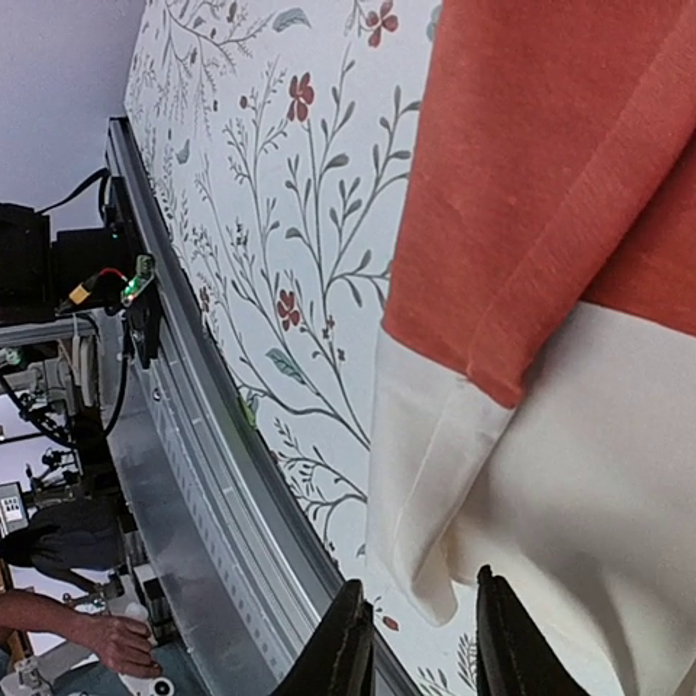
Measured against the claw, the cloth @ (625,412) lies right.
